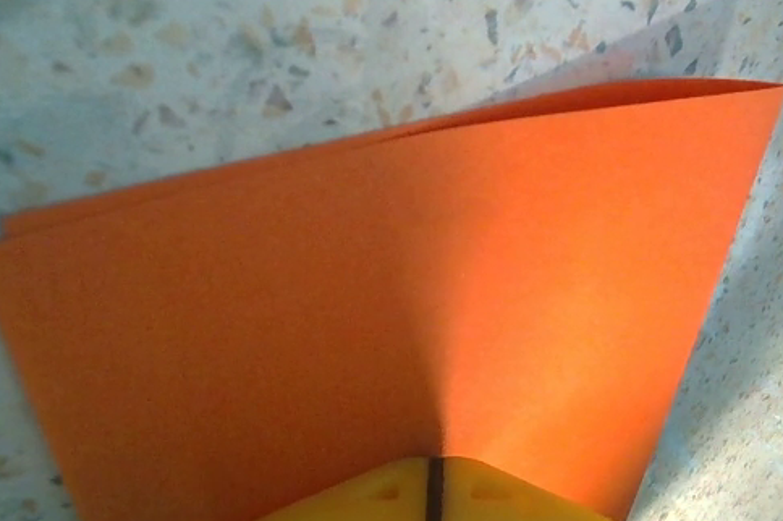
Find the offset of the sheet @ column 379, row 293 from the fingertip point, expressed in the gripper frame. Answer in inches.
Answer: left: 0.2 in, then up: 1.5 in, then back: 0.3 in
